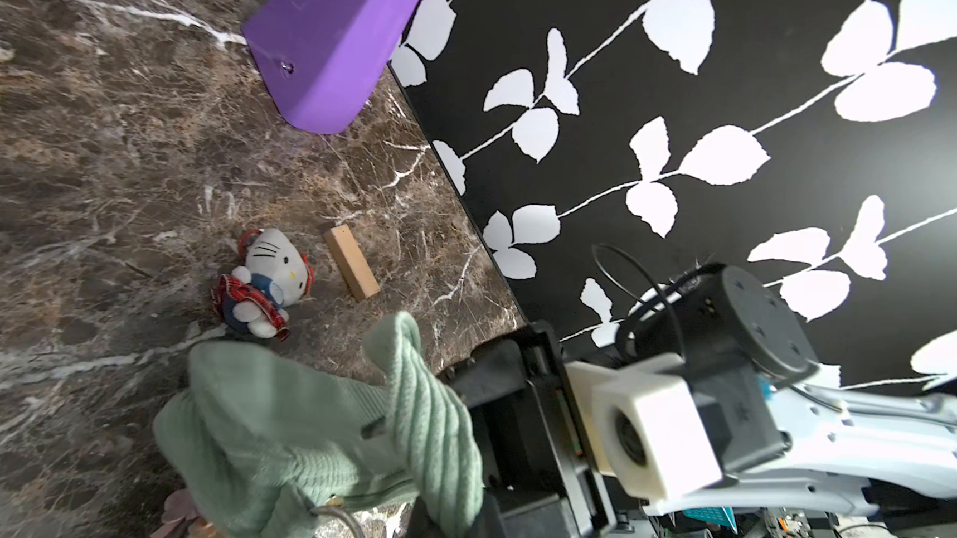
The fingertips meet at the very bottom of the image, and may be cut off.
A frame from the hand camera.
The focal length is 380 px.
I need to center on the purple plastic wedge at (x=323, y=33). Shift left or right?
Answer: left
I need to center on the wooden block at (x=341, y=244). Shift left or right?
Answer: left
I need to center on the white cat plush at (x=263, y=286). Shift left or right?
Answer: left
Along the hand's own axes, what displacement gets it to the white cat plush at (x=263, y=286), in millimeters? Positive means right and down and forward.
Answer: -144, 31, 192
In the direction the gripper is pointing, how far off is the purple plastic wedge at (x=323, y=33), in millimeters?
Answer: 354
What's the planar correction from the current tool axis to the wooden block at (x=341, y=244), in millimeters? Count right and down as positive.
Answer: -117, 39
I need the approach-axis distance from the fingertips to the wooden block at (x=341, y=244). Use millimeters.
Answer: 303
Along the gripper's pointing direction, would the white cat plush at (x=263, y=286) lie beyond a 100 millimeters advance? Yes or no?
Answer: yes
